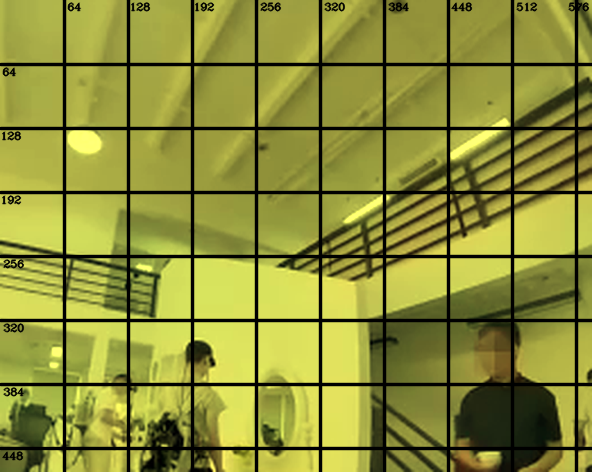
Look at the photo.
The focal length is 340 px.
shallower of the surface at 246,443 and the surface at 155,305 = The surface at 246,443
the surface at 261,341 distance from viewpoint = 8.6 feet
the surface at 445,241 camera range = 11.1 feet
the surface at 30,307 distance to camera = 12.4 feet
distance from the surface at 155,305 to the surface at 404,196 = 12.2 feet
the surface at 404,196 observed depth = 12.8 feet
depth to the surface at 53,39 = 11.8 feet
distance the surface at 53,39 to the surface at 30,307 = 12.2 feet
